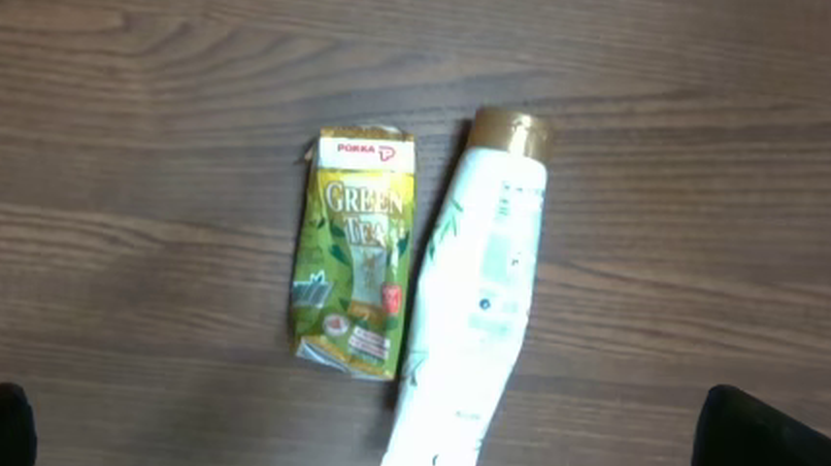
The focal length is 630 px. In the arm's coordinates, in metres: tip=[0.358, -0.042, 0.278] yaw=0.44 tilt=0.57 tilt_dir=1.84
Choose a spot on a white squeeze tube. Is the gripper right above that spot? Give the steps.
White squeeze tube: pixel (478, 270)
Where the gripper would land: (301, 307)
Offset right in the picture ≈ 0.098 m
Offset up in the picture ≈ 0.020 m
Picture right, in the arm's axes = (cos(yaw), sin(yaw)) = (cos(0.44), sin(0.44)) = (0.905, 0.426)
Picture up, in the arm's axes = (-sin(yaw), cos(yaw)) = (-0.426, 0.905)
Move = offset right × picture right + offset up × picture up = 0.098 × (0.905, 0.426) + 0.020 × (-0.426, 0.905) = (0.080, 0.060) m
New position = tip + move = (0.358, -0.042) + (0.080, 0.060) = (0.438, 0.018) m
Length of the move = √(0.080² + 0.060²) = 0.100 m
Lined up (within 0.02 m)? 0.100 ≥ 0.02, so no
